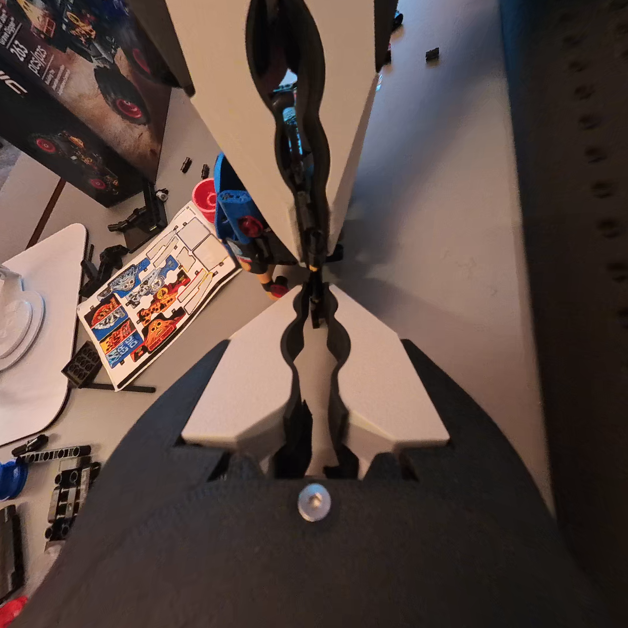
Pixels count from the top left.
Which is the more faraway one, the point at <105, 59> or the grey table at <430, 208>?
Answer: the point at <105, 59>
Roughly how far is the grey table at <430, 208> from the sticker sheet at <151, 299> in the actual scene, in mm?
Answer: 232 mm
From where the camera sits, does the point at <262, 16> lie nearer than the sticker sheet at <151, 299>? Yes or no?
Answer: yes
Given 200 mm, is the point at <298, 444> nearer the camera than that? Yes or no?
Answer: yes
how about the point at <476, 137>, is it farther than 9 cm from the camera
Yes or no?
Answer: yes
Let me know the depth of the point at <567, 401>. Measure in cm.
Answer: 11.5 cm
